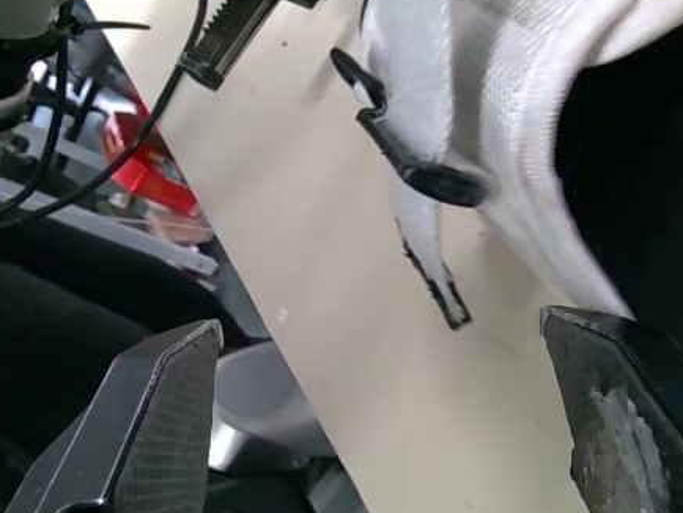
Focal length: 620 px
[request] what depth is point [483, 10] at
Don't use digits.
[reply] Ten centimetres
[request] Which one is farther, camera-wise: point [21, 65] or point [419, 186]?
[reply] Point [21, 65]
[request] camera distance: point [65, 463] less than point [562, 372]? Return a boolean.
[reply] True
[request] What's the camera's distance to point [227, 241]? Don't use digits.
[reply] Twenty-seven centimetres
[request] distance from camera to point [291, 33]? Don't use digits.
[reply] Twenty-eight centimetres
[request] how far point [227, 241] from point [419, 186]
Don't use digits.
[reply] Seventeen centimetres
